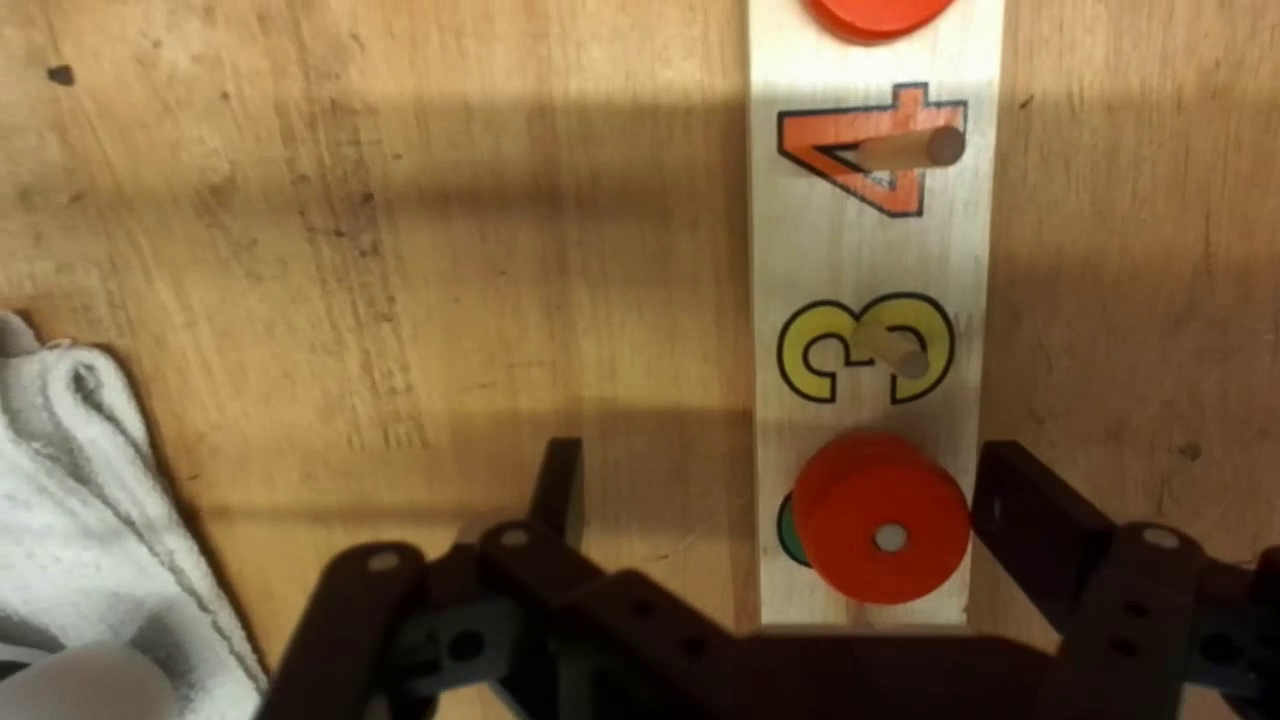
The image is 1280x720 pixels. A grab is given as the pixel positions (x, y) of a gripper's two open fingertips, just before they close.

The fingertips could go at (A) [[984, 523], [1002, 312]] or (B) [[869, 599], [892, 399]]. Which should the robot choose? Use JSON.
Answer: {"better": "B", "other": "misses"}

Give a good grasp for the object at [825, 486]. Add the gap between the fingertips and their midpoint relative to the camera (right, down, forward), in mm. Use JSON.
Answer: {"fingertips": [[764, 561], [973, 433]], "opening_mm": 61, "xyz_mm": [56, 34, 183]}

